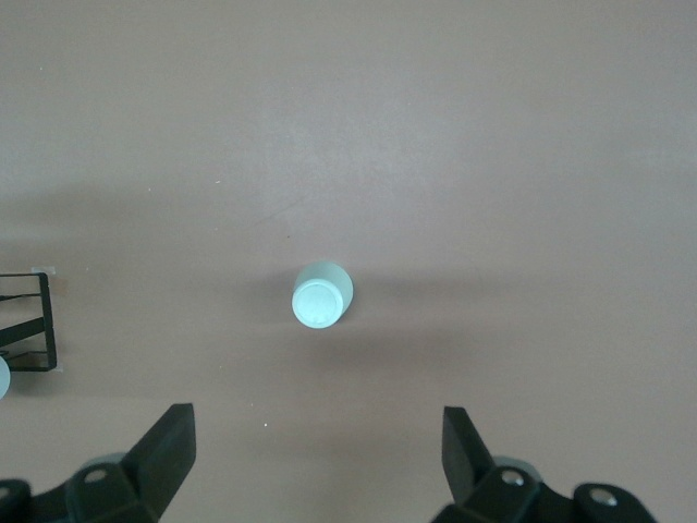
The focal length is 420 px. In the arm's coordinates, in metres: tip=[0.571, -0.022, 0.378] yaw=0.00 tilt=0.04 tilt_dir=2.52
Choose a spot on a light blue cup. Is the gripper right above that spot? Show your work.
Light blue cup: at (322, 294)
Going straight down, the gripper lands at: (348, 284)
Error right in the image ≈ -0.027 m
Error up in the image ≈ -0.002 m
Image right, in the arm's axes = (cos(yaw), sin(yaw)) = (cos(0.00), sin(0.00)) = (1.000, 0.000)
Image up, in the arm's axes = (-sin(yaw), cos(yaw)) = (0.000, 1.000)
Move = error right × image right + error up × image up = -0.027 × (1.000, 0.000) + (-0.002) × (0.000, 1.000) = (-0.027, -0.002) m
Goal = tip + move = (0.571, -0.022) + (-0.027, -0.002) = (0.544, -0.024) m
Length of the move = √((-0.027)² + (-0.002)²) = 0.027 m
Lined up (within 0.02 m)? 0.027 ≥ 0.02, so no
